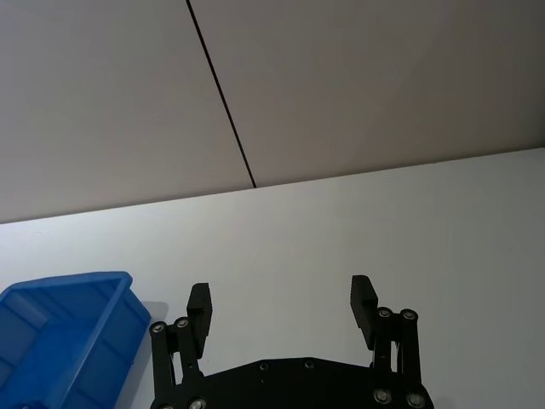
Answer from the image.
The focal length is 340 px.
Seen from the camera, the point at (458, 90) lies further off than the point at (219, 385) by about 326 mm.
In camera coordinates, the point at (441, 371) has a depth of 282 mm.
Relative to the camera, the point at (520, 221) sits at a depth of 374 mm.
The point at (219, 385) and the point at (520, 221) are 402 mm apart.
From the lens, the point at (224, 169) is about 567 mm away.
